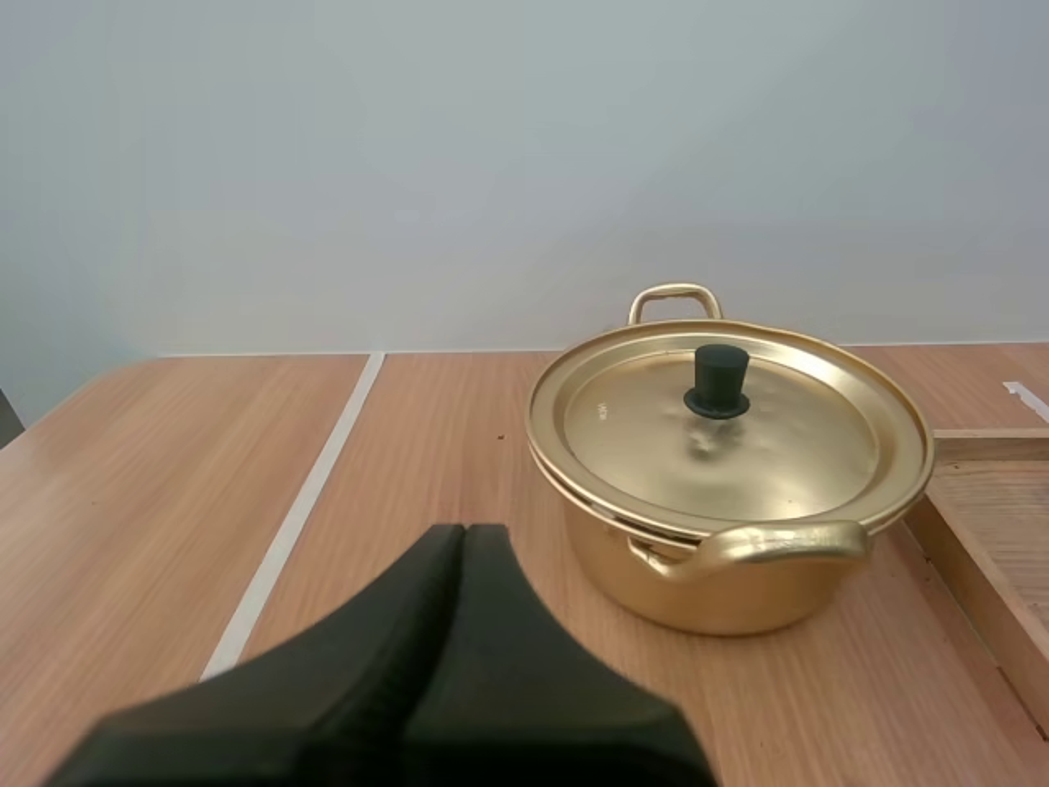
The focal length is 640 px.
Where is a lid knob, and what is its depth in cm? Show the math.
Location: (718, 400)
Edges: (717, 345), (717, 418)
Size in the image = 418 - 345 = 73 px
Physical size ≈ 3.1 cm
Depth = focal length · physical size / size in the image = 640 · 3.1 / 73 = 27.2 cm
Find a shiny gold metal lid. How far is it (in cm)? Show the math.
Location: (828, 443)
Edges: (560, 359), (901, 510)
Size in the image = √((901 - 560)² + (510 - 359)²) = 373 px
Physical size ≈ 16.1 cm
Depth = focal length · physical size / size in the image = 640 · 16.1 / 373 = 27.6 cm
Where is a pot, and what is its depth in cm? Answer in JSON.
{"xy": [730, 459], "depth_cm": 24.8}
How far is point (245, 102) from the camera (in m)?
0.406
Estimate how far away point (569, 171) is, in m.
0.425
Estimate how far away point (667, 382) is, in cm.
29.7
